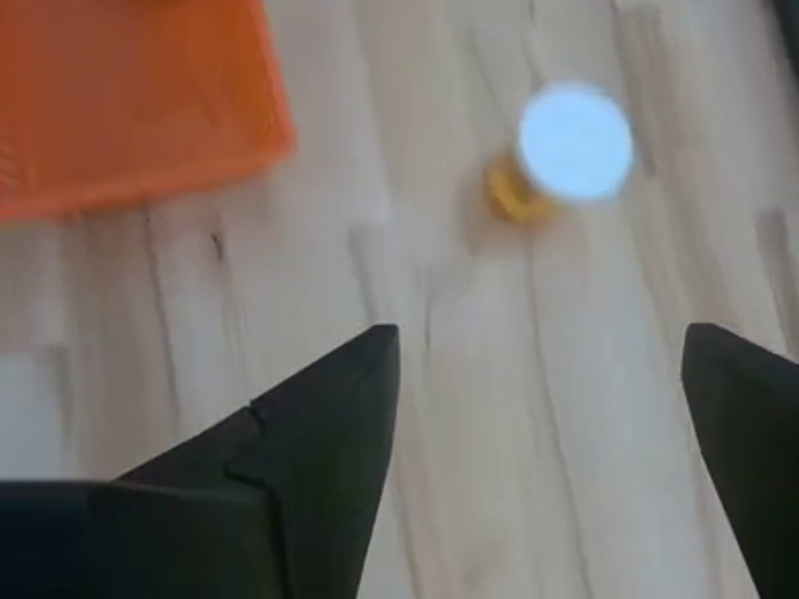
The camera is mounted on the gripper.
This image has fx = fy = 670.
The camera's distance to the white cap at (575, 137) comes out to 9.6 inches.
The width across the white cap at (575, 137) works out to 1.7 inches.
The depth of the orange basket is 10.5 inches.
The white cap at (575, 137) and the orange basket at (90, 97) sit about 7.7 inches from each other.
